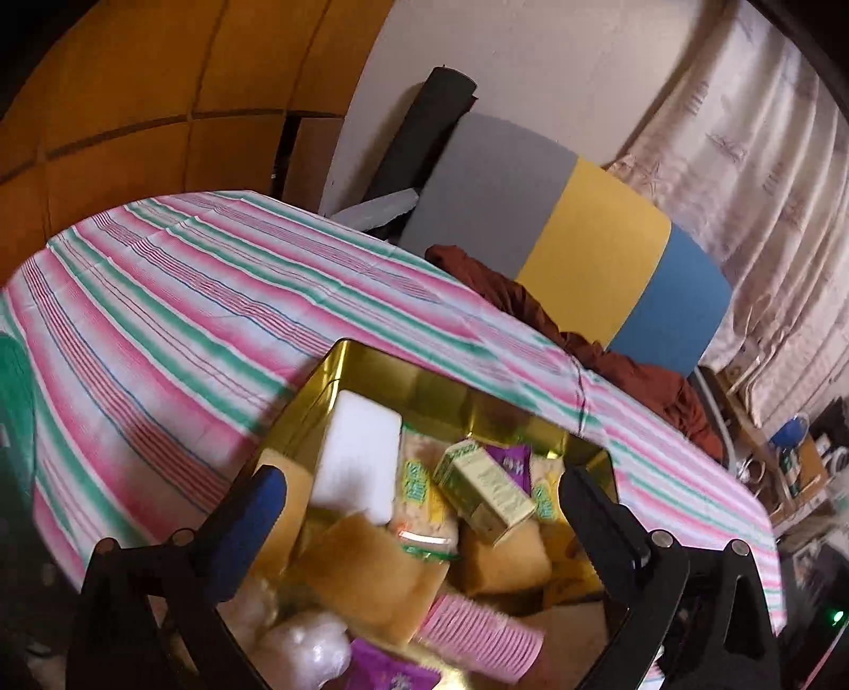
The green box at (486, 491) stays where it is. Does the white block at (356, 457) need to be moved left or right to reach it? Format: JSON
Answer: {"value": "right"}
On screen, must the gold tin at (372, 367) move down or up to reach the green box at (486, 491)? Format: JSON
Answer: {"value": "down"}
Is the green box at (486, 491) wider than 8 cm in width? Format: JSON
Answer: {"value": false}
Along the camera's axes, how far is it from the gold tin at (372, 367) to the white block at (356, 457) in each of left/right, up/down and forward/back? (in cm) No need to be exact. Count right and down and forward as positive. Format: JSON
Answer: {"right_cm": 0, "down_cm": 6, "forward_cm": -6}
